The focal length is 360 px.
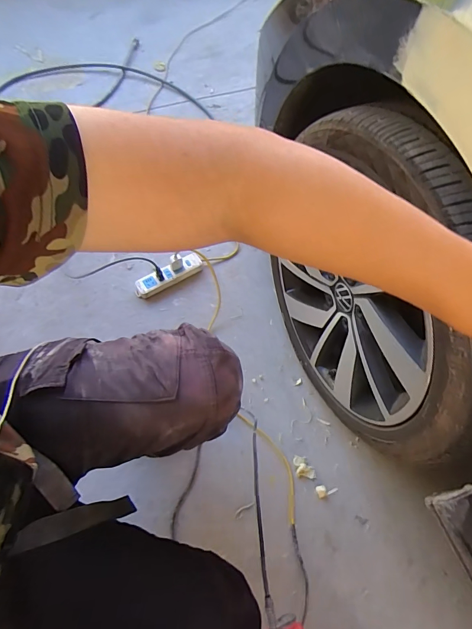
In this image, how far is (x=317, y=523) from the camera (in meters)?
0.778

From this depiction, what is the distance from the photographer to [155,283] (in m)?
1.008

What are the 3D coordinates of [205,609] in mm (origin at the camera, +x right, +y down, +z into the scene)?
(-42, 409, 496)

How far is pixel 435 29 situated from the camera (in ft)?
1.099

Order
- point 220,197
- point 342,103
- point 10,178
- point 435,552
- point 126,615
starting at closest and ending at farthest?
point 10,178
point 220,197
point 126,615
point 342,103
point 435,552

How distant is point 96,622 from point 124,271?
0.795 meters

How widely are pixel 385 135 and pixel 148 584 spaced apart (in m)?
0.689

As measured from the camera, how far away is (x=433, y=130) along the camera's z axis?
0.436 m

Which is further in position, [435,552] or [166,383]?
[435,552]

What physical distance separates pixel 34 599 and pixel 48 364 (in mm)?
303

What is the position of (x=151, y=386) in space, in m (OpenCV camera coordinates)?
(-0.101, 0.086, 0.426)

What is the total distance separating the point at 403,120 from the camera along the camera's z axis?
0.466m

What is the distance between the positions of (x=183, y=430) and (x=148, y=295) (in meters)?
0.637

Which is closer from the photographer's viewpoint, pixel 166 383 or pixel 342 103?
pixel 166 383

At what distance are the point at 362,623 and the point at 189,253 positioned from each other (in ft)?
3.073

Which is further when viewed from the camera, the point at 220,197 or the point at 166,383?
the point at 166,383

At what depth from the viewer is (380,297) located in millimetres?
581

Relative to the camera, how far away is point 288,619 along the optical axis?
0.496 meters

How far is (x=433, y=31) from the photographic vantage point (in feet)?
1.107

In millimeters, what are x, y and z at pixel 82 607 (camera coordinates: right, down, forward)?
(-201, 383, 468)

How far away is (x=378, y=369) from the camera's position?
0.642 meters

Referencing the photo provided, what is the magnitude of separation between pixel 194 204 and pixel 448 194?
0.333m

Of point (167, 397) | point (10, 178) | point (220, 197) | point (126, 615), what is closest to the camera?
point (10, 178)
